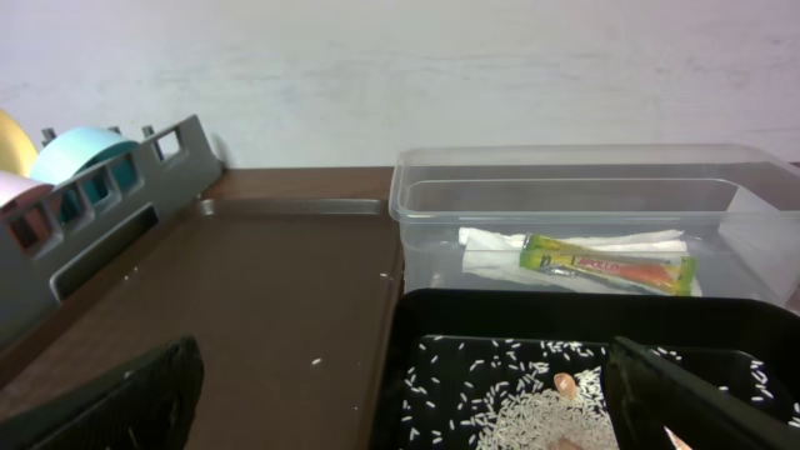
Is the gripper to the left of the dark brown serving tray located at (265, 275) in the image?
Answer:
no
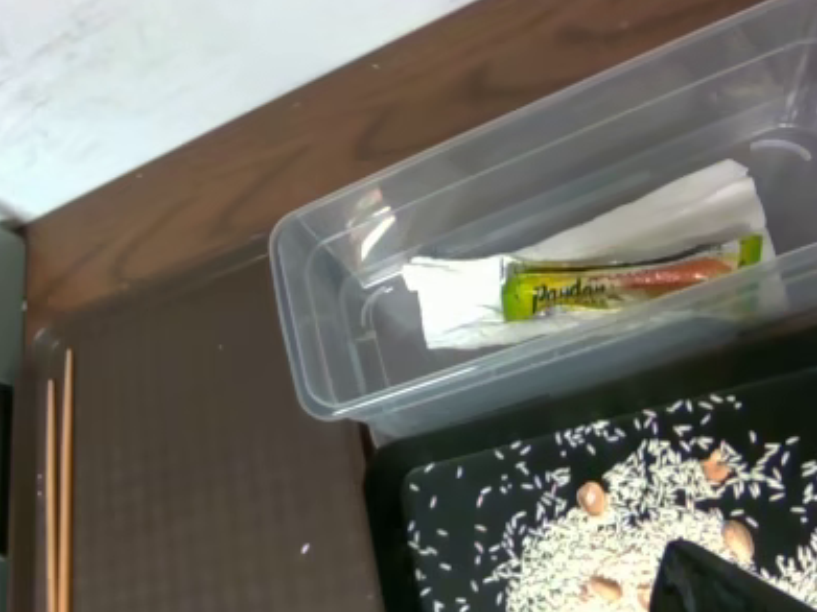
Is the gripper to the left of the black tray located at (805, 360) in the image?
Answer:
yes
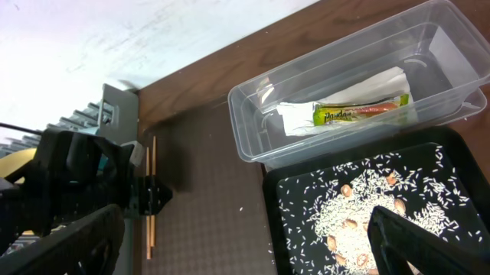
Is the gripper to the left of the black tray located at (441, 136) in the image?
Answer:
yes
